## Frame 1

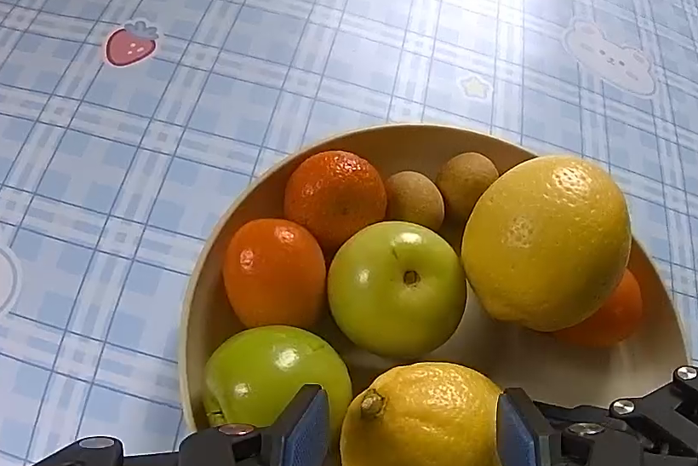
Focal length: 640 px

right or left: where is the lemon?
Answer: Right
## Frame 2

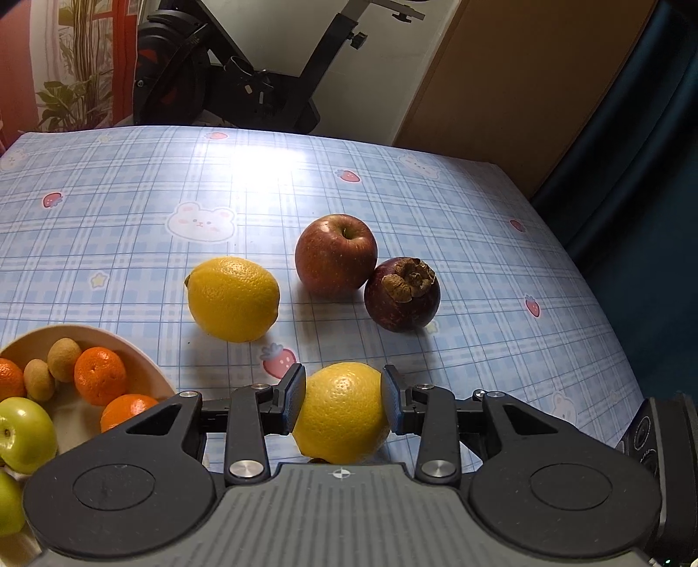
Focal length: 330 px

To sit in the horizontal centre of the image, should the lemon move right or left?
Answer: Right
